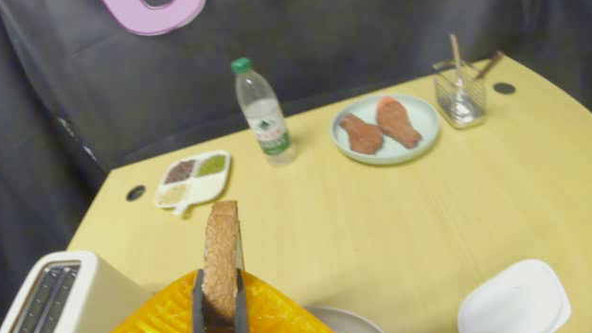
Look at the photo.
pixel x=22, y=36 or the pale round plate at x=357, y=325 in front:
The pale round plate at x=357, y=325.
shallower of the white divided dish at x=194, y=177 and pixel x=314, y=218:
Pixel x=314, y=218.
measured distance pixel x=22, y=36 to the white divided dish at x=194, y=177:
28.4 in.
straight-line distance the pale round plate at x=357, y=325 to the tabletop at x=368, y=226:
7.0 in.
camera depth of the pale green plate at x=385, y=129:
22.7 in.
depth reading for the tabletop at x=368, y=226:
17.1 in.
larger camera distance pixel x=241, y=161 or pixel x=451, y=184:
Pixel x=241, y=161.
